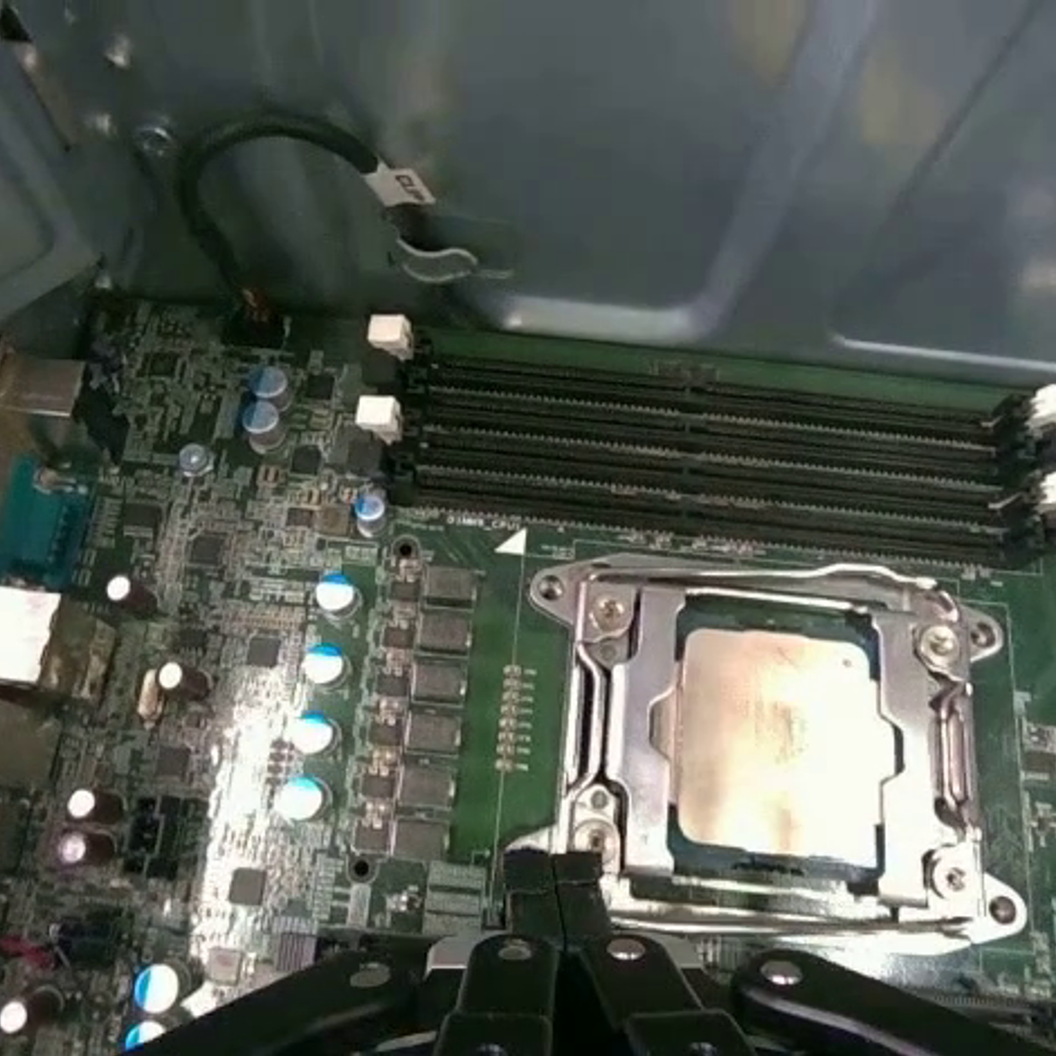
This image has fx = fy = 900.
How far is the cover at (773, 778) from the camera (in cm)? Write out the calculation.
True size ≈ 7.4 cm
Edge pixels: (767, 935), (782, 569)
Apparent size = √((782 - 767)² + (935 - 569)²) = 366 px
Distance = focal length × true size / apparent size = 900 × 7.4 / 366 = 18.2 cm
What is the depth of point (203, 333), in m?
0.210
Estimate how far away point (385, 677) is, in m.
0.184
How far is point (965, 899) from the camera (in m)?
0.170
